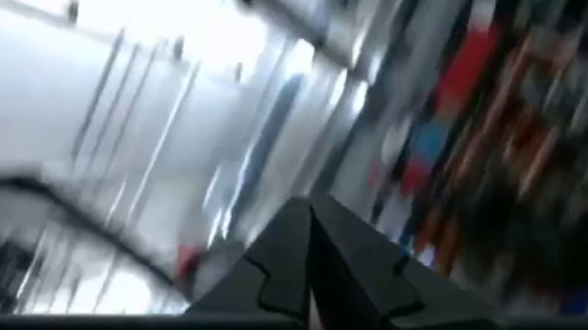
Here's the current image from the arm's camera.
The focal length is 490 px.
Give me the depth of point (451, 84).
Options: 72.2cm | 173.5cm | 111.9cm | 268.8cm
268.8cm
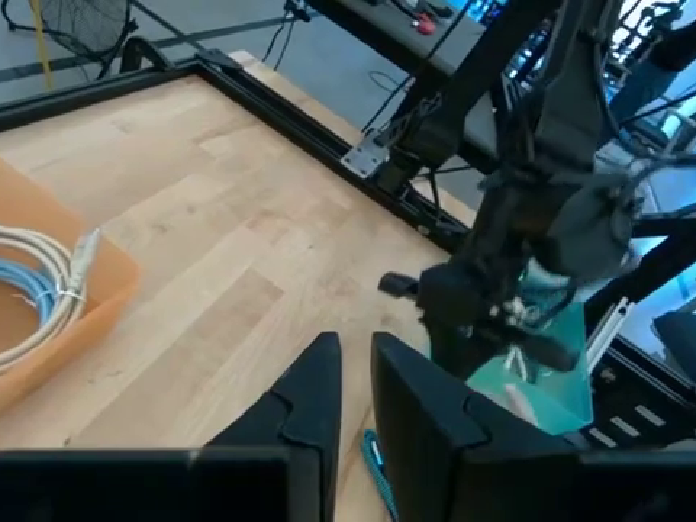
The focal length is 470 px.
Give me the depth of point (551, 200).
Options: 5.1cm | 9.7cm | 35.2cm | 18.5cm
35.2cm
